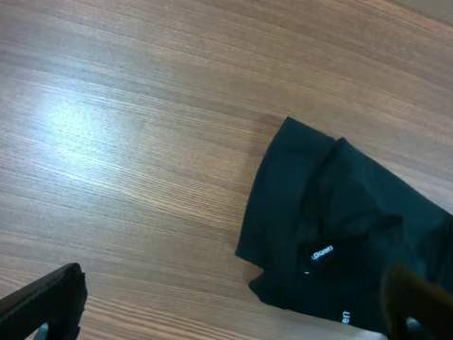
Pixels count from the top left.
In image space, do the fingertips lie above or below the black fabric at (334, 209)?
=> below
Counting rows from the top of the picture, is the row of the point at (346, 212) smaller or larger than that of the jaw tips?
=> smaller
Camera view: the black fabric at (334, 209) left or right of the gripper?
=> right
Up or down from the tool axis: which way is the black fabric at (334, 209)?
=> down
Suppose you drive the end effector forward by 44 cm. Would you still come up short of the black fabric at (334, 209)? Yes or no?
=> no
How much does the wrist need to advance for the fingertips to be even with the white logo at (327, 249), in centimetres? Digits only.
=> 20.9
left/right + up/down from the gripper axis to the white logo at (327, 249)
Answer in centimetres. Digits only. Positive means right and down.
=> [10.8, 16.8]
